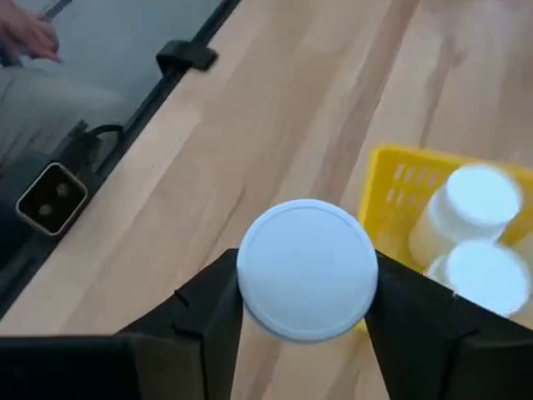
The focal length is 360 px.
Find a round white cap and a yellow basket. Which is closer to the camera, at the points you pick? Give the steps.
Round white cap: pixel (305, 262), depth ≈ 9.6 cm
Yellow basket: pixel (408, 171), depth ≈ 22.9 cm
Comparison: 9.6 < 22.9
Closer to the camera: round white cap
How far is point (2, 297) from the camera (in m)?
0.258
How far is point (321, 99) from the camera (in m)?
0.322
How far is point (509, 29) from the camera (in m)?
0.346
